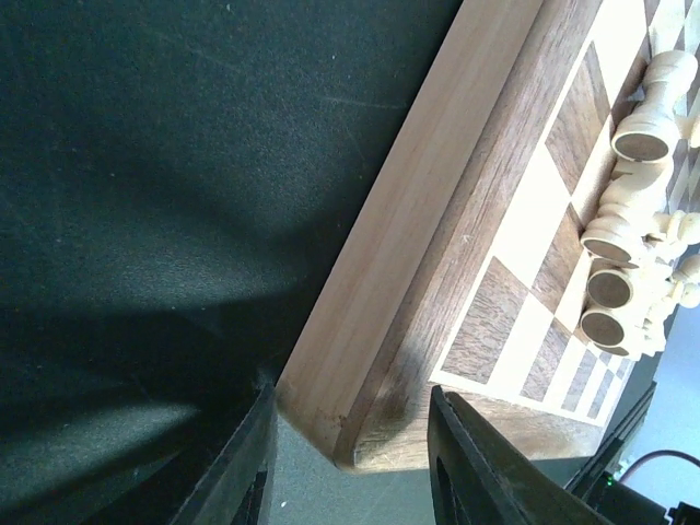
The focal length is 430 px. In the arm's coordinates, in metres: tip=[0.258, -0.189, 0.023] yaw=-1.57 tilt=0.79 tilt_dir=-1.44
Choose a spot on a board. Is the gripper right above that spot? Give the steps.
Board: at (485, 325)
Going straight down, the gripper lands at: (354, 414)
Offset right in the picture ≈ 0.038 m
Offset up in the picture ≈ 0.012 m
Picture right, in the arm's axes = (cos(yaw), sin(yaw)) = (cos(-1.57), sin(-1.57)) = (0.001, -1.000)
Picture up, in the arm's axes = (-sin(yaw), cos(yaw)) = (1.000, 0.001)
Move = offset right × picture right + offset up × picture up = 0.038 × (0.001, -1.000) + 0.012 × (1.000, 0.001) = (0.012, -0.038) m
Target = tip + move = (0.258, -0.189) + (0.012, -0.038) = (0.270, -0.227) m
Length of the move = √(0.012² + (-0.038)²) = 0.040 m
Lined up (within 0.02 m)? 0.040 ≥ 0.02, so no
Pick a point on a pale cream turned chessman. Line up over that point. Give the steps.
Pale cream turned chessman: at (648, 136)
Going straight down, the gripper lands at: (354, 414)
Offset right in the picture ≈ 0.097 m
Offset up in the picture ≈ 0.057 m
Picture right, in the arm's axes = (cos(yaw), sin(yaw)) = (cos(-1.57), sin(-1.57)) = (0.001, -1.000)
Picture up, in the arm's axes = (-sin(yaw), cos(yaw)) = (1.000, 0.001)
Move = offset right × picture right + offset up × picture up = 0.097 × (0.001, -1.000) + 0.057 × (1.000, 0.001) = (0.057, -0.097) m
Target = tip + move = (0.258, -0.189) + (0.057, -0.097) = (0.315, -0.286) m
Length of the move = √(0.057² + (-0.097)²) = 0.113 m
Lined up before moving (within 0.02 m)? 0.113 ≥ 0.02, so no
